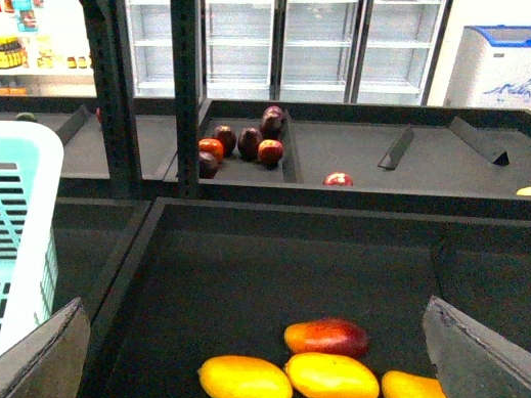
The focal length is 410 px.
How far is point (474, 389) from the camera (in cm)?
8.3
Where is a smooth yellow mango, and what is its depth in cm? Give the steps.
Position in the image: (245, 380)
Opposite edges: (200, 381), (289, 381)
Size in pixels = 289 − 200 = 89 px
True size ≈ 11.7 cm
Depth = focal length × true size / size in pixels = 410 × 11.7 / 89 = 53.9 cm
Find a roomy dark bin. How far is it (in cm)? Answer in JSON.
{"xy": [224, 264], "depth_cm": 79.3}
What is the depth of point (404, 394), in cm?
51.4
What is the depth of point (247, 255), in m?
0.819
